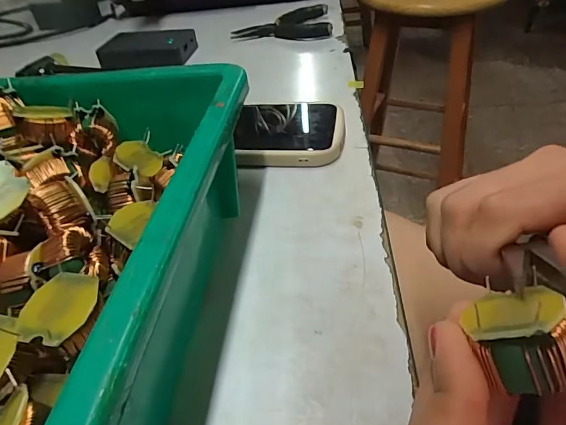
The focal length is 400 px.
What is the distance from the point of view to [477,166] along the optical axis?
4.941 feet

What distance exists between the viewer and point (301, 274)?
0.715ft

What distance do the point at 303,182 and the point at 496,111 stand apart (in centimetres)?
181.7

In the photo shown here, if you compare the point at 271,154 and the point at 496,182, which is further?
the point at 271,154

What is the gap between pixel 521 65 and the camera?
2105mm

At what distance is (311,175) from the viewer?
0.936 ft

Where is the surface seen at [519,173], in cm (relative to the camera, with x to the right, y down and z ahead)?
(10.1, -1.7, 17.3)

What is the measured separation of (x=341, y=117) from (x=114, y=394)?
0.27m

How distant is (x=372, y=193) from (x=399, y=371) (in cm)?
12.1

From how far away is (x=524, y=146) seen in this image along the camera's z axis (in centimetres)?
153.0

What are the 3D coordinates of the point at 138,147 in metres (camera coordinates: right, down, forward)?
(-0.087, -0.039, 0.243)

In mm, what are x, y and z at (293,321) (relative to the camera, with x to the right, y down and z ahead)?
(5, 53, 196)

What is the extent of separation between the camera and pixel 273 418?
0.17 metres

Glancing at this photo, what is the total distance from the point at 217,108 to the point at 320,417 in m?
0.15

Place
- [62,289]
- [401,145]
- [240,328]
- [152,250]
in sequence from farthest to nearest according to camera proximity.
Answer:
1. [401,145]
2. [240,328]
3. [62,289]
4. [152,250]

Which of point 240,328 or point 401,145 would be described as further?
point 401,145

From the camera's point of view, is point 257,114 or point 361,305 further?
point 257,114

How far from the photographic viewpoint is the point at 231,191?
23.0 cm

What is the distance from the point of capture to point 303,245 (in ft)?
0.77

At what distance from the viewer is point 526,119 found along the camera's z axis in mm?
1720

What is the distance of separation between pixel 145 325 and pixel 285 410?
0.08 metres

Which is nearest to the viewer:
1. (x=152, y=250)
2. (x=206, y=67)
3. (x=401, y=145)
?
(x=152, y=250)

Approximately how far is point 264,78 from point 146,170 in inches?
9.75
